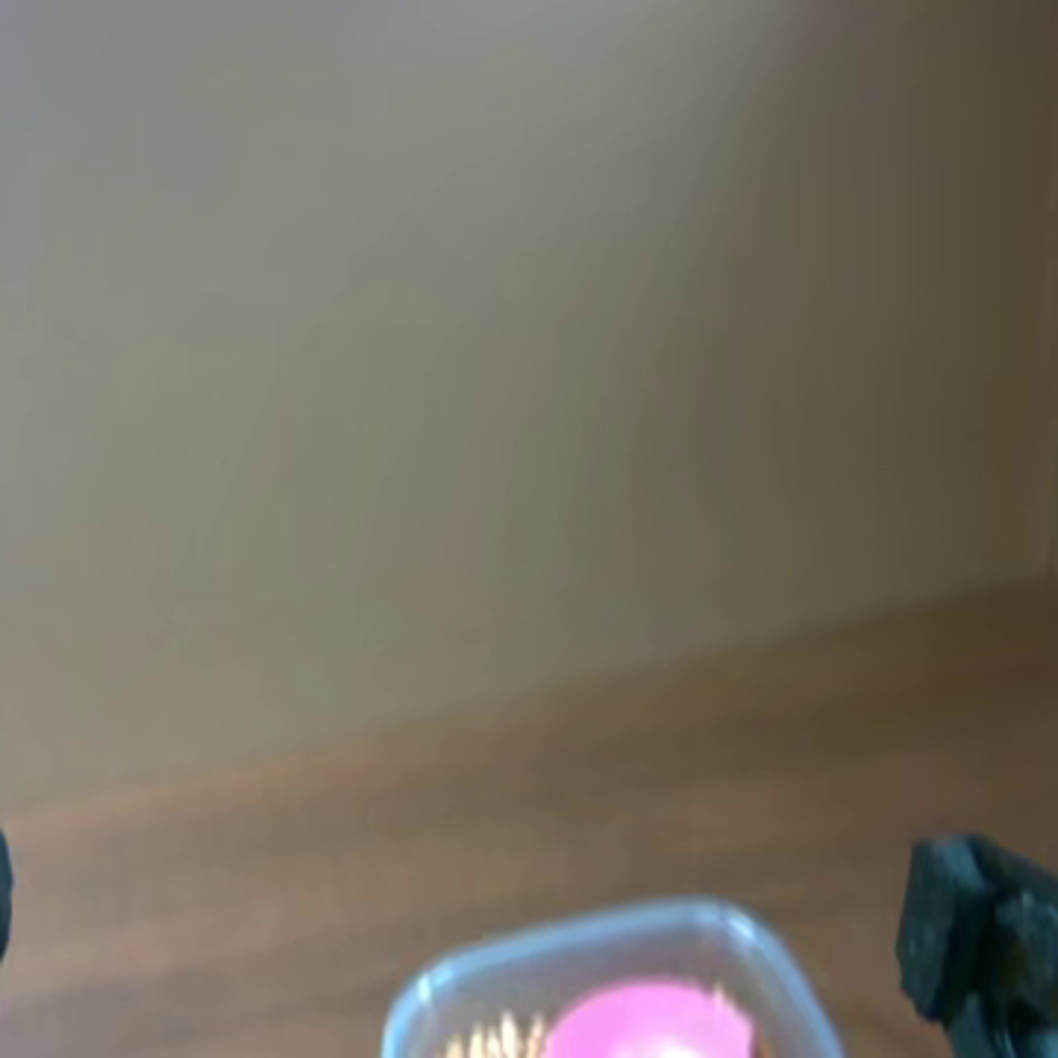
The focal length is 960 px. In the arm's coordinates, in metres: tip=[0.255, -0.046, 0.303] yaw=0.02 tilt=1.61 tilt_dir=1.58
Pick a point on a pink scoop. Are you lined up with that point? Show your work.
Pink scoop: pixel (642, 1018)
Spot straight below the gripper: below the picture
Gap right in the picture: about 0.022 m
Gap up in the picture: about 0.198 m
Picture right, in the arm's axes = (cos(yaw), sin(yaw)) = (cos(0.02), sin(0.02)) = (1.000, 0.020)
Picture up, in the arm's axes = (-sin(yaw), cos(yaw)) = (-0.020, 1.000)
Move = gap right * picture right + gap up * picture up = 0.022 * (1.000, 0.020) + 0.198 * (-0.020, 1.000) = (0.018, 0.198) m
Goal = tip + move = (0.255, -0.046) + (0.018, 0.198) = (0.273, 0.152) m
Distance to move = sqrt(0.018^2 + 0.198^2) = 0.199 m
Lined up (within 0.02 m)? 0.199 >= 0.02, so no
